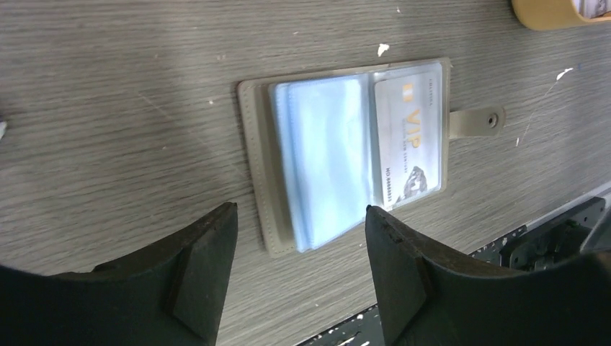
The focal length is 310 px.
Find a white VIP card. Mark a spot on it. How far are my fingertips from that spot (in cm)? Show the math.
Where the fingertips would meet: at (300, 212), depth ≈ 14.9 cm
White VIP card: at (408, 95), depth ≈ 20.5 cm
Forward = object depth − fingertip depth = 20.5 − 14.9 = 5.6 cm
Right of the fingertips ≈ 7.0 cm
Down from the fingertips ≈ -7.0 cm
Total distance = √(forward² + right² + down²) = √(5.6² + 7.0² + (-7.0)²) = 11.4 cm
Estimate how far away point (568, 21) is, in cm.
22.9
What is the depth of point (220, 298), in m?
0.122
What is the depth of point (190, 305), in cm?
9.0
